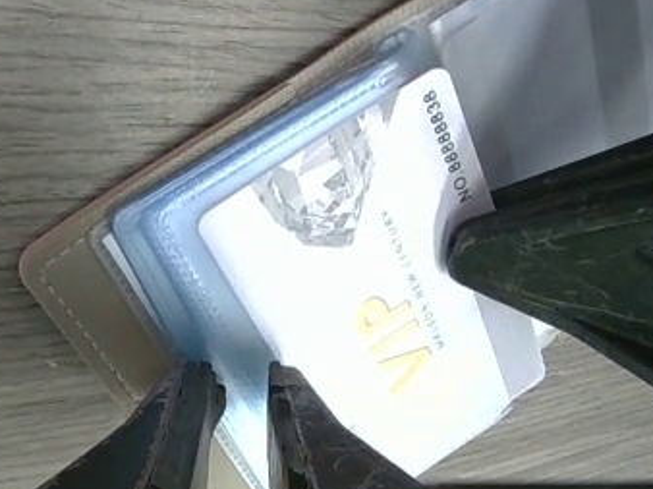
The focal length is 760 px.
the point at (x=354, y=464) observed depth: 9.2 cm.
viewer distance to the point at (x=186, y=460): 9.4 cm.
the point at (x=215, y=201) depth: 13.1 cm.
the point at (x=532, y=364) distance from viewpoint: 18.5 cm.
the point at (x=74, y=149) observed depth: 12.3 cm.
